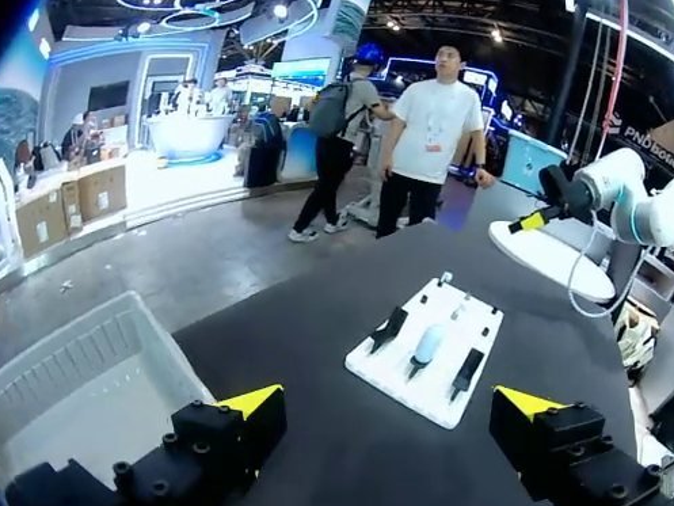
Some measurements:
depth of point [322, 398] = 28 cm.
real distance point [399, 204] to point [236, 151] = 385 cm.
front-most of point [231, 303], point [236, 151] = Point [231, 303].
point [322, 398] distance from point [520, 191] = 149 cm.
distance from camera to point [327, 179] = 207 cm.
estimated depth of point [399, 204] = 162 cm.
